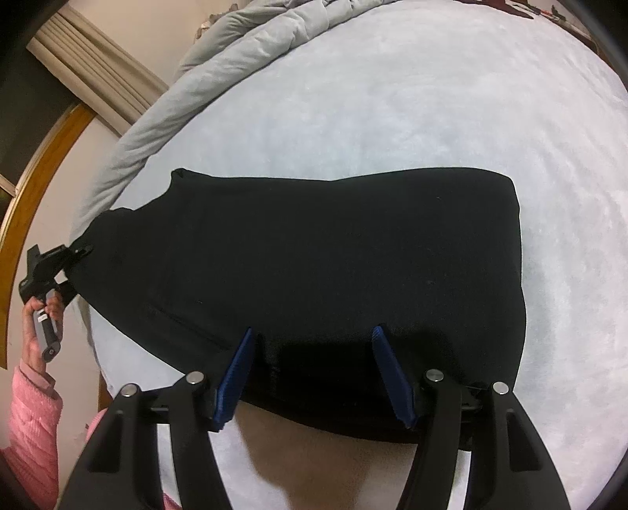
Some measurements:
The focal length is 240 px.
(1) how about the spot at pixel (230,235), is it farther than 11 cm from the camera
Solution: Yep.
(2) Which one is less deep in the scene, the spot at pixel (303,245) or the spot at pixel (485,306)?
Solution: The spot at pixel (485,306).
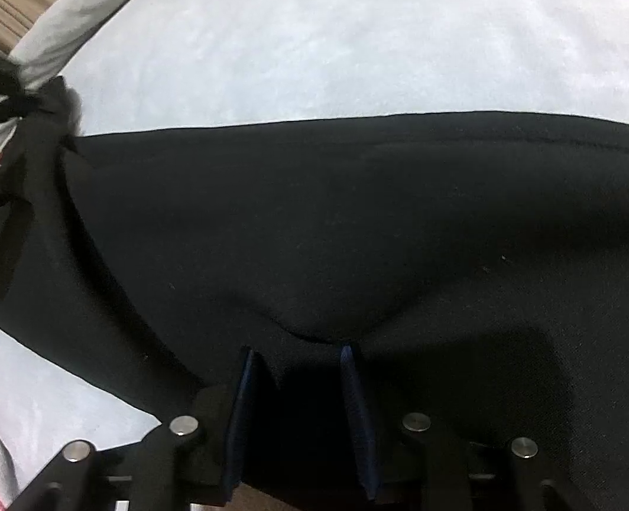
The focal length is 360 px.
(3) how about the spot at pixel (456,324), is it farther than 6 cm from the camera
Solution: Yep.
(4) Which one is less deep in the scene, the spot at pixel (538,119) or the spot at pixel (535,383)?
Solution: The spot at pixel (535,383).
